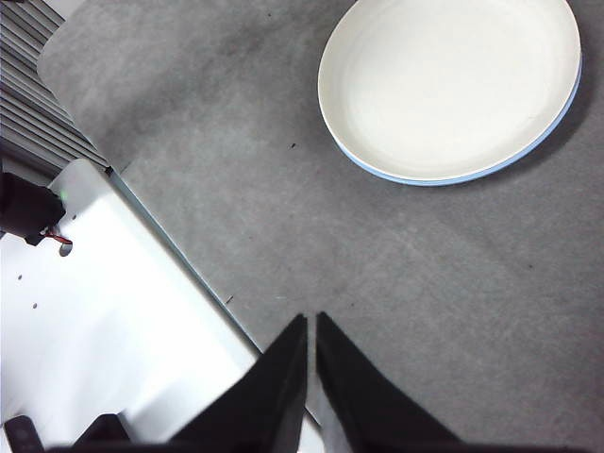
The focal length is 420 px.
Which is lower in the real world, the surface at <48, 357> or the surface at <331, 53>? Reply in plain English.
It's the surface at <48, 357>.
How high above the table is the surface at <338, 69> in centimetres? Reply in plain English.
It's 1.7 centimetres up.
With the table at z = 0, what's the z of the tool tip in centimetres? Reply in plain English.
The drop is 20.7 centimetres.
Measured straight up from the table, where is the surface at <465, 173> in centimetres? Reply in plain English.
Its height is 2.3 centimetres.
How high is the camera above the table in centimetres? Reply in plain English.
The camera is at 32.5 centimetres.
